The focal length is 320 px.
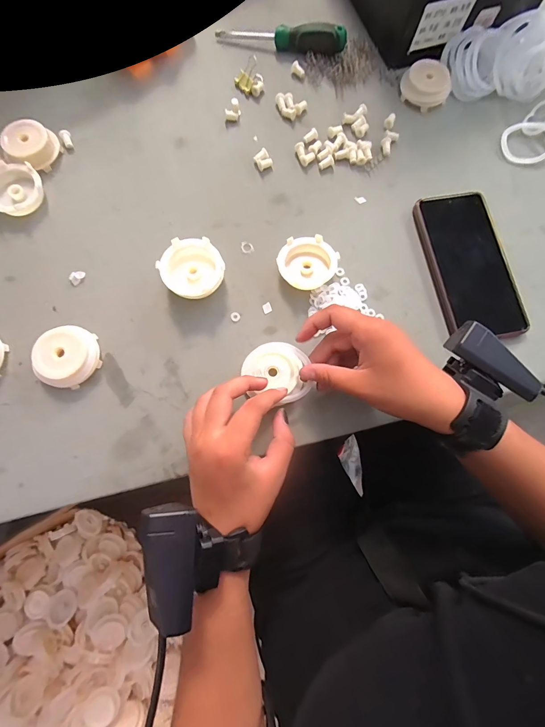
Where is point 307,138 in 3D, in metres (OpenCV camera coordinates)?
(0.041, -0.263, 0.379)

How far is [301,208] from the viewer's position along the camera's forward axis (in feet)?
1.200

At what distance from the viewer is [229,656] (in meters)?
0.227

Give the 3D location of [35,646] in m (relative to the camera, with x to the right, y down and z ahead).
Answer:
(-0.430, 0.514, 0.589)

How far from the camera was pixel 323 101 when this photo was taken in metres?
0.397

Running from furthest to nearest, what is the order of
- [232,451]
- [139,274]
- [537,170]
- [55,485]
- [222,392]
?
1. [537,170]
2. [139,274]
3. [55,485]
4. [222,392]
5. [232,451]

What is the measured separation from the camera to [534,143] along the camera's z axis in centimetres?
39.2

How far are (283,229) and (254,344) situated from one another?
0.136m

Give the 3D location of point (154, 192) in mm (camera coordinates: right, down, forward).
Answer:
(-134, -194, 368)

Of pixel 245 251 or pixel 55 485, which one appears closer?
pixel 55 485

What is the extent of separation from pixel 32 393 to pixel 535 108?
2.151ft

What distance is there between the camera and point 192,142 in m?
0.379

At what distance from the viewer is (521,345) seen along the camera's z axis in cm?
33.3

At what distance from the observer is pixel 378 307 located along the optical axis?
33.9 cm

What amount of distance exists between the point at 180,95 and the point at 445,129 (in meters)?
0.327

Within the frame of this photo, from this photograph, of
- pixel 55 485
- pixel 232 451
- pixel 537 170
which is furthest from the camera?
pixel 537 170

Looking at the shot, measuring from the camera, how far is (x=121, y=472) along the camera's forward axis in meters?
0.298

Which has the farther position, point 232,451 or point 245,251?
point 245,251

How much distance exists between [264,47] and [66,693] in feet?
3.469

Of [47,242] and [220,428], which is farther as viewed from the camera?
[47,242]

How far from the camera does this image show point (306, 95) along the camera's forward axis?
1.303 feet

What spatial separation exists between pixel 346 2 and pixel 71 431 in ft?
2.069

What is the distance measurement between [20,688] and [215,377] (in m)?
0.740
